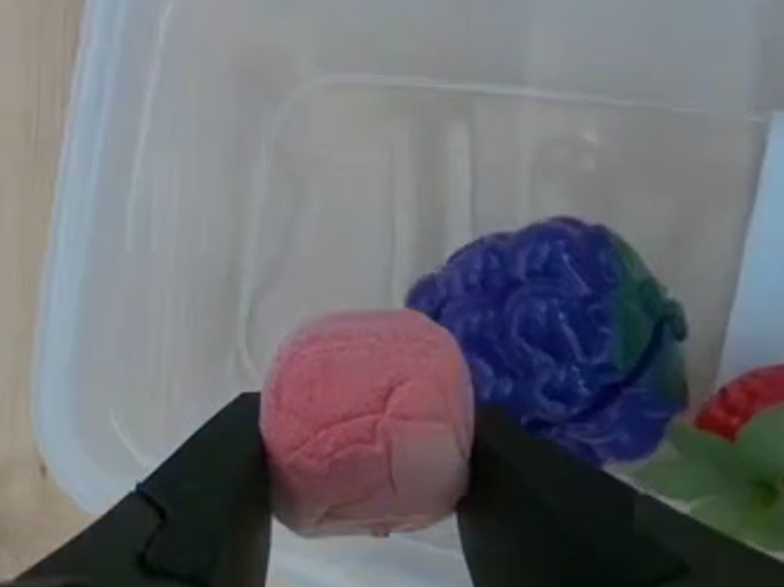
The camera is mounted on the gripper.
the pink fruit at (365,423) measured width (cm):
2.5
